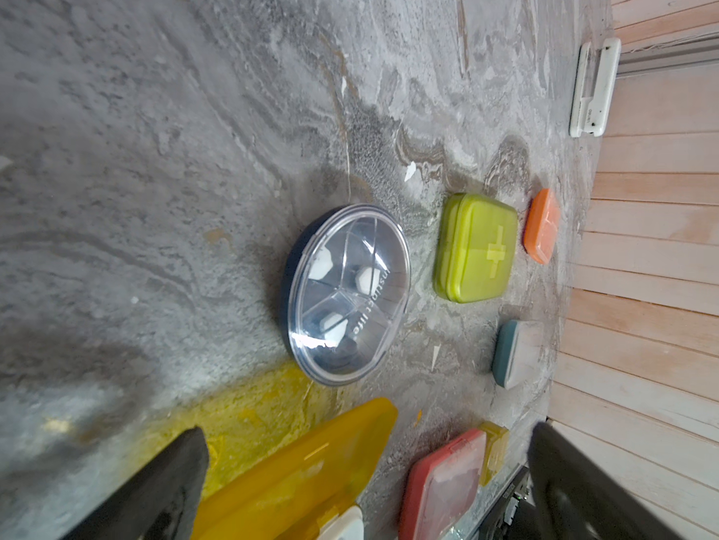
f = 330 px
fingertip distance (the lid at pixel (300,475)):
3 in
